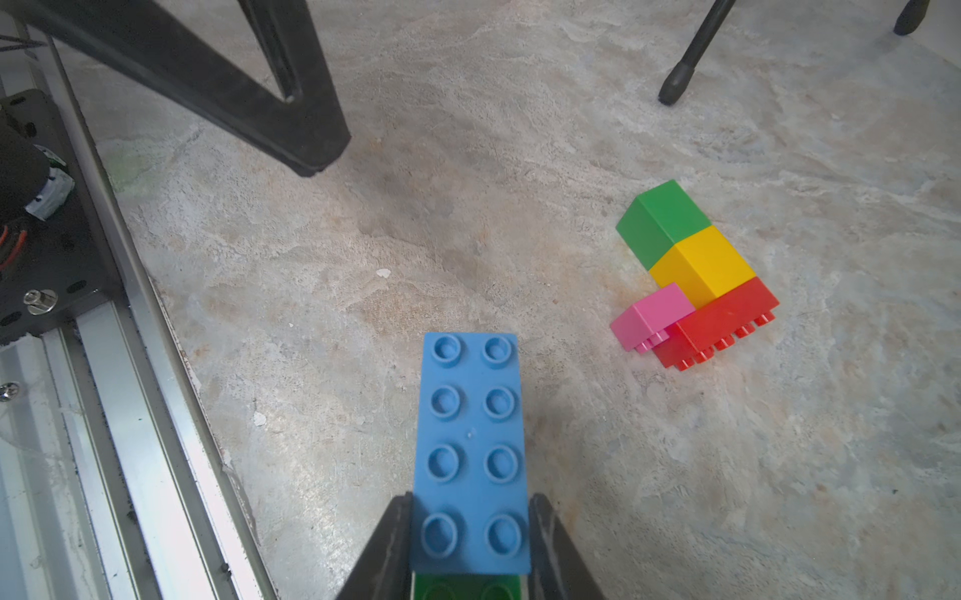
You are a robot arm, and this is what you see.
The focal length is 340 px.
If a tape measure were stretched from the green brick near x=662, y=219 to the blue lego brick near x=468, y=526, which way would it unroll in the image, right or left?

Left

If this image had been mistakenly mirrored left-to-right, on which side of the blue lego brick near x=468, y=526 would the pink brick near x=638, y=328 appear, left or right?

Left

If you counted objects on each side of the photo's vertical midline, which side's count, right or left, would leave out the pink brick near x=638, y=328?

Left

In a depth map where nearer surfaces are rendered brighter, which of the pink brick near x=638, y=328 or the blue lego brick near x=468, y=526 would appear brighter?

The blue lego brick

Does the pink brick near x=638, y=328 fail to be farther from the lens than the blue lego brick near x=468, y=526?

No

